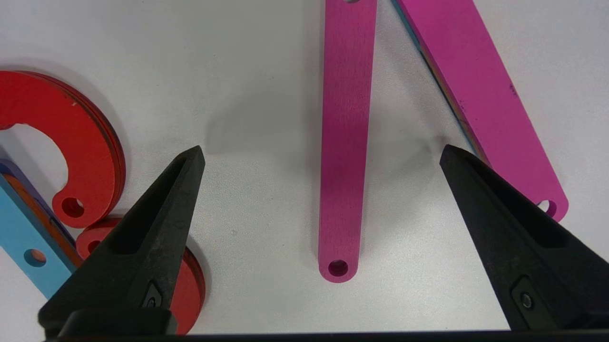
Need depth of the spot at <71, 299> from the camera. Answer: Somewhere near 2.5 inches.
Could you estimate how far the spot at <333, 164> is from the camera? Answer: Roughly 4.9 inches from the viewpoint.
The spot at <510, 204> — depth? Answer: The spot at <510, 204> sits about 3.5 inches away.
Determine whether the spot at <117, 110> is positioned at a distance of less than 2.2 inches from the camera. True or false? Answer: False
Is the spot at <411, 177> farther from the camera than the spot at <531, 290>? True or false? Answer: True
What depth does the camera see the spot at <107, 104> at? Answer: Somewhere near 5.0 inches.
